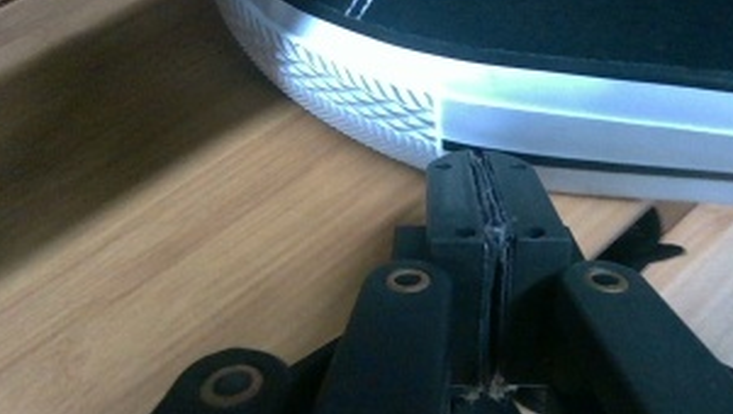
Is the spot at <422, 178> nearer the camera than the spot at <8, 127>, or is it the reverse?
Between the spot at <422, 178> and the spot at <8, 127>, the lens is nearest to the spot at <422, 178>.
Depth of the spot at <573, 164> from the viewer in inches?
Relative to the camera, the spot at <573, 164> sits at a depth of 3.7 inches.
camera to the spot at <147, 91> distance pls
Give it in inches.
The distance between the lens and the spot at <147, 91> is 6.5 inches.
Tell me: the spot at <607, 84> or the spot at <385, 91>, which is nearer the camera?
In the comparison between the spot at <607, 84> and the spot at <385, 91>, the closer to the camera is the spot at <607, 84>.
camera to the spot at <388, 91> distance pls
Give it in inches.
Along the camera's viewing axis, the spot at <388, 91> is 4.5 inches out.
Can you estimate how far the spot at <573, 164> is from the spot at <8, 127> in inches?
The Euclidean distance from the spot at <8, 127> to the spot at <573, 164> measures 6.4 inches.
